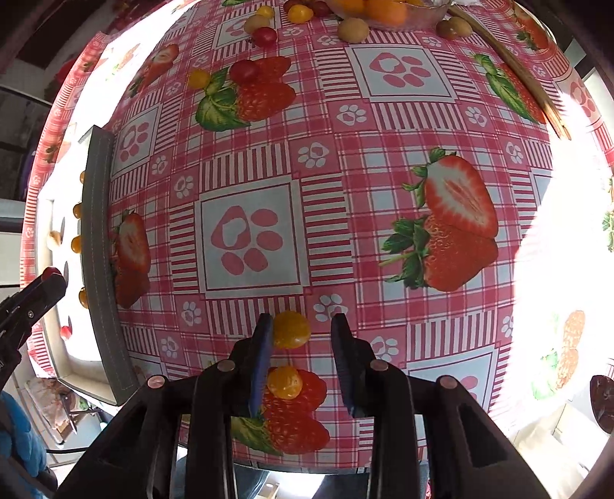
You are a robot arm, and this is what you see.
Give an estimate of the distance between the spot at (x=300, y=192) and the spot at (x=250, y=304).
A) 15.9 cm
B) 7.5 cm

B)

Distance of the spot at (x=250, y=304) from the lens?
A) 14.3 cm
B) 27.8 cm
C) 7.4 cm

A)

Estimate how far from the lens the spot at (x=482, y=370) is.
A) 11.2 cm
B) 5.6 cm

A)

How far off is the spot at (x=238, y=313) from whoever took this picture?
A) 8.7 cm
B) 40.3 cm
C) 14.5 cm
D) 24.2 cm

C)

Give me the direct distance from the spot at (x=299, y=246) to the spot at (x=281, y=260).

1.3 cm

